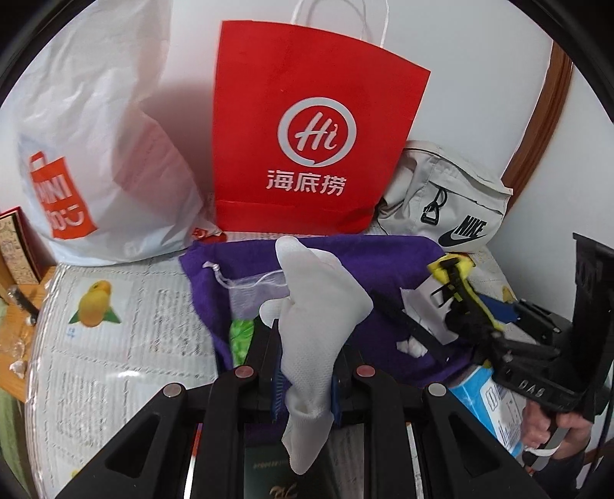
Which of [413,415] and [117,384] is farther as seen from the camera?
[117,384]

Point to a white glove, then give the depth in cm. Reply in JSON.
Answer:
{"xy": [315, 326], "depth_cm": 10.3}

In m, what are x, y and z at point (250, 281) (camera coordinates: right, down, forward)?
(-0.059, 0.017, 0.260)

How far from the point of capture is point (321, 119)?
212 mm

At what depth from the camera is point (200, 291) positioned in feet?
0.708

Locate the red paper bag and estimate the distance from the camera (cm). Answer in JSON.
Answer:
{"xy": [307, 153], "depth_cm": 24.4}

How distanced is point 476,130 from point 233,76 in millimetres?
509

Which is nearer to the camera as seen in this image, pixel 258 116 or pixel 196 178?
pixel 258 116

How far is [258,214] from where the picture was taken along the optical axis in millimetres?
305

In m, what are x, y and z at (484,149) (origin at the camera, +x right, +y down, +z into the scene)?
(0.445, -0.286, 0.395)

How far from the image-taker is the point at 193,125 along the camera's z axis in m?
0.266

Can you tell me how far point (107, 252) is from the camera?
20.3cm

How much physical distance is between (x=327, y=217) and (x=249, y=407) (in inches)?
11.25

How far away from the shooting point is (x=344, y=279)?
0.409ft

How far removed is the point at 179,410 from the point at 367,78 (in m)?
0.288

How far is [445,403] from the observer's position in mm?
55

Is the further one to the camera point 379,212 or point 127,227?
point 379,212

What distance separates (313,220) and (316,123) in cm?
13.8

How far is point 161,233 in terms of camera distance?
23.5 centimetres
